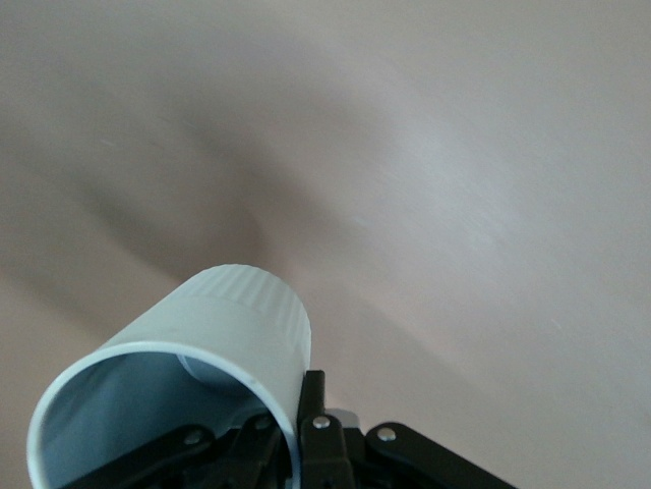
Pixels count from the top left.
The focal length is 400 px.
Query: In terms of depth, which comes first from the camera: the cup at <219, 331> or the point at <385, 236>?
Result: Pretty sure it's the cup at <219, 331>.
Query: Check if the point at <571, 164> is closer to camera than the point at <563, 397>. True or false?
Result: True
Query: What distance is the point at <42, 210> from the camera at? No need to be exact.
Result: Somewhere near 29 cm.
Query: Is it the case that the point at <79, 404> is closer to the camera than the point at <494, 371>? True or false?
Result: True
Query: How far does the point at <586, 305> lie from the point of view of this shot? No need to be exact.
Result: Somewhere near 28 cm.
